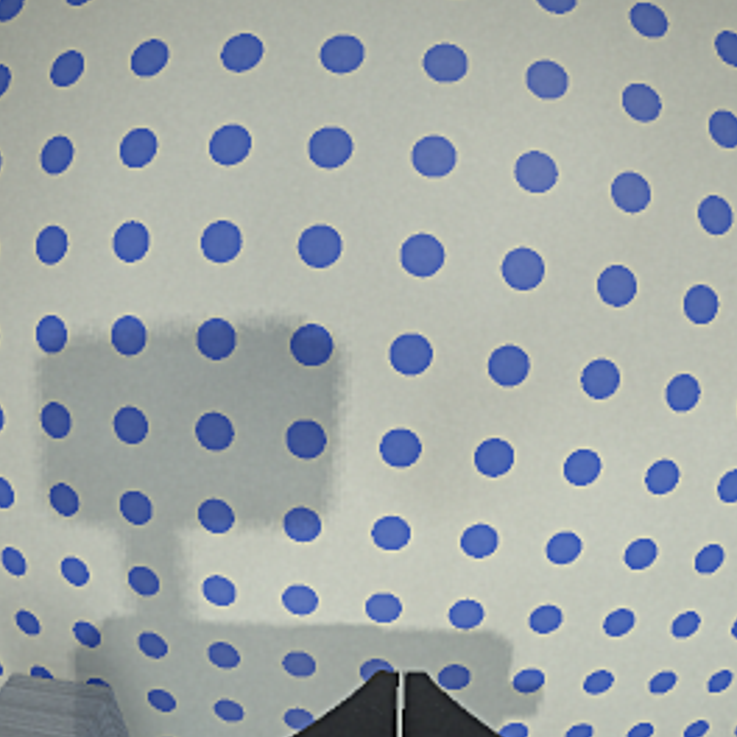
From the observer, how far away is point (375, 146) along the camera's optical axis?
0.449 feet

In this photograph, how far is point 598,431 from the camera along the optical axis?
0.482 feet

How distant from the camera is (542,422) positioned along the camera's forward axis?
147 mm

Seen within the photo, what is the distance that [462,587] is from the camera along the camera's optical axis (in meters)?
0.157

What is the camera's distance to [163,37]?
0.437 feet

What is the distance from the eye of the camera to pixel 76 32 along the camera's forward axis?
0.133 meters

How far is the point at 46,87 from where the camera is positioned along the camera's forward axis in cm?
13.6

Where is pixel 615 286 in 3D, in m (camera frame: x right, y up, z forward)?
(0.060, 0.022, 0.140)

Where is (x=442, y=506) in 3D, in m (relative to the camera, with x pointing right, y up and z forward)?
(0.019, -0.036, 0.153)

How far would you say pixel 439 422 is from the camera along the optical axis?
0.149 meters

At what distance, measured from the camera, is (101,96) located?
0.448ft

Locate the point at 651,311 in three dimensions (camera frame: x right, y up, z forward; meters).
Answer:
(0.070, 0.017, 0.140)
